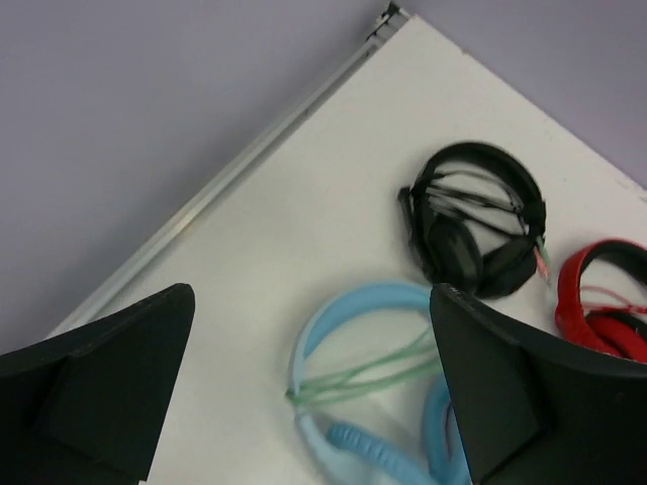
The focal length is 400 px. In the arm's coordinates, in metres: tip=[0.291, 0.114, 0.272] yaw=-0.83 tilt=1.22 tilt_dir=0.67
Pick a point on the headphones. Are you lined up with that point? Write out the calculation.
Headphones: pixel (446, 252)
Going straight down, the gripper lands at: (276, 348)
Gap right in the image ~ 0.166 m
Gap up in the image ~ 0.091 m
Image right, in the arm's axes = (cos(yaw), sin(yaw)) = (cos(-0.83), sin(-0.83)) = (0.675, -0.738)
Image up, in the arm's axes = (-sin(yaw), cos(yaw)) = (0.738, 0.675)
Move = gap right * image right + gap up * image up = 0.166 * (0.675, -0.738) + 0.091 * (0.738, 0.675) = (0.179, -0.061) m
New position = tip + move = (0.291, 0.114) + (0.179, -0.061) = (0.470, 0.053) m
Distance to move = sqrt(0.179**2 + (-0.061)**2) = 0.189 m
Lined up (within 0.02 m)? 0.189 >= 0.02, so no
